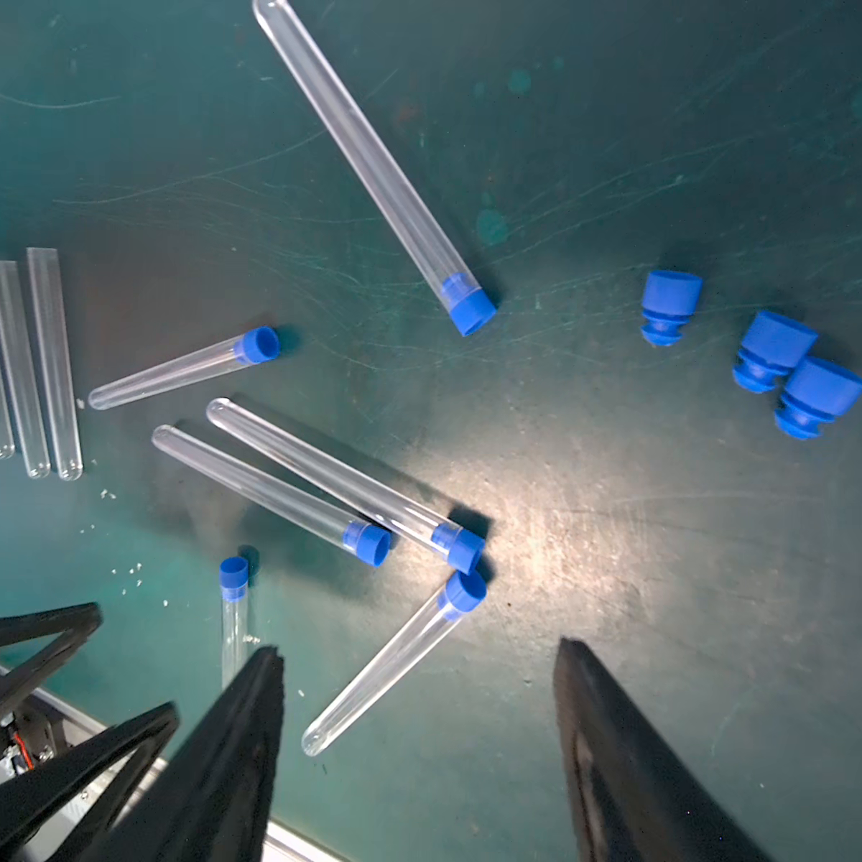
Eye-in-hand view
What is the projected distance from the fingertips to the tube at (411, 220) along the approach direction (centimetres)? 14.0 centimetres
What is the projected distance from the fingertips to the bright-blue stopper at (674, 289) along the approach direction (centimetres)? 8.4 centimetres
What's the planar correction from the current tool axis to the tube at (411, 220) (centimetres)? left: 0.1 centimetres, up: 6.2 centimetres
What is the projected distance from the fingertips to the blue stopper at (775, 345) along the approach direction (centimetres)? 7.0 centimetres
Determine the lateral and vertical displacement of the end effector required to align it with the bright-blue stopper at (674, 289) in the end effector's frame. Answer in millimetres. right: 79 millimetres, up: 51 millimetres
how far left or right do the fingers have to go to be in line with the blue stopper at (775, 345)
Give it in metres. right: 0.104 metres
